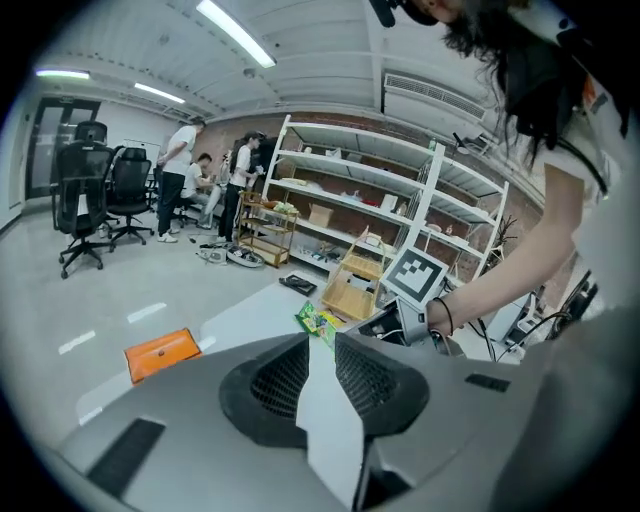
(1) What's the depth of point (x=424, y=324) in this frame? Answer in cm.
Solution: approximately 14.7 cm
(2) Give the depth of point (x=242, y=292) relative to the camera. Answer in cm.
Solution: approximately 119.3 cm
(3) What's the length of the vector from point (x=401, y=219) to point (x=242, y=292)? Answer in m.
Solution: approximately 1.731 m
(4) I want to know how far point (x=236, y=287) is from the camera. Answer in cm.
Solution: approximately 122.2 cm
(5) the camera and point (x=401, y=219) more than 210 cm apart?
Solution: no
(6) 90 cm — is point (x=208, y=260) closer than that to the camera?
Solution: no
